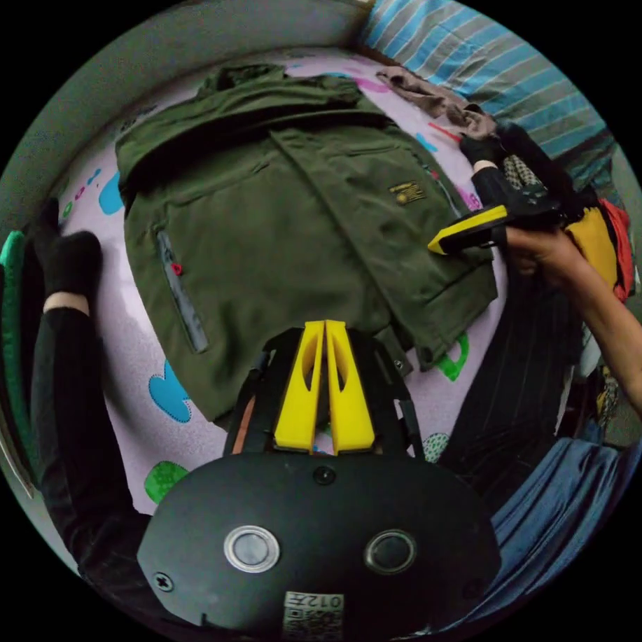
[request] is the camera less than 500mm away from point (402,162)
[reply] Yes
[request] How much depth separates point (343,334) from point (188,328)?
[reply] 57mm
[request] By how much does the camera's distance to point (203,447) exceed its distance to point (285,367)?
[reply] 87mm
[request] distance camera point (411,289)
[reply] 210mm
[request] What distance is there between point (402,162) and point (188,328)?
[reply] 371mm
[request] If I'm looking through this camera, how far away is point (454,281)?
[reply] 226mm
